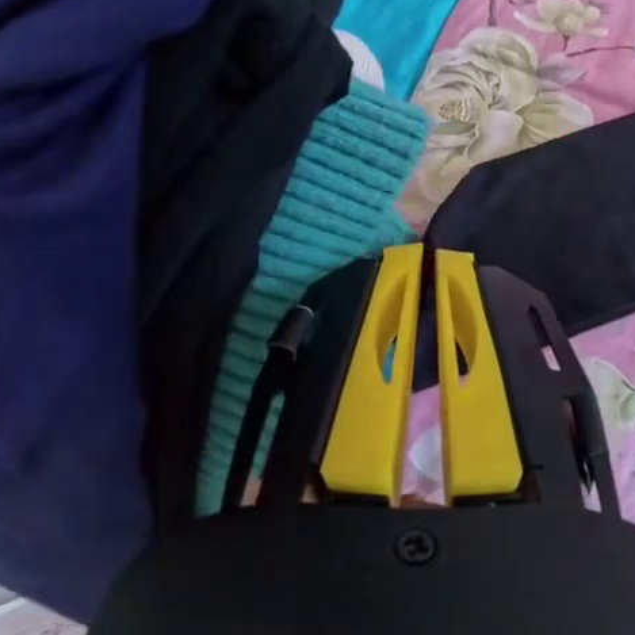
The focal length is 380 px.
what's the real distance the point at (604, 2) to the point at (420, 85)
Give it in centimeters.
about 20.9 centimeters
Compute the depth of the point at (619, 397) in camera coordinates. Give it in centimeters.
about 20.3 centimeters
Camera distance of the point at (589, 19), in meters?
about 0.207 meters
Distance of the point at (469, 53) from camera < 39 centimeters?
yes
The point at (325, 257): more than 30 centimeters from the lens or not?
no
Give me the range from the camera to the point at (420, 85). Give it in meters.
about 0.273 meters
